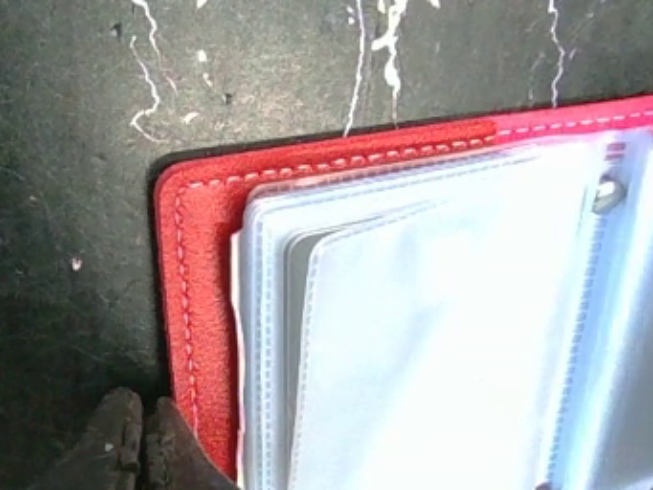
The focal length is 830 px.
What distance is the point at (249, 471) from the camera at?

The point at (249, 471) sits about 15.1 centimetres away.

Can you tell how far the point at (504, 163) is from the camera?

About 14.8 centimetres.

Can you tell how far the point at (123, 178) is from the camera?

I'd estimate 12.7 centimetres.

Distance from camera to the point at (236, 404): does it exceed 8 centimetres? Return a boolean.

true

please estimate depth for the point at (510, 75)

Roughly 14.7 centimetres from the viewpoint.

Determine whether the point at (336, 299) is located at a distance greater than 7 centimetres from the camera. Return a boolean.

true

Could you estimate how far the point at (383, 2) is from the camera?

Around 13.3 centimetres.

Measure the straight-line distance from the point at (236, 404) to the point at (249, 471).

I'd say 1.3 centimetres.

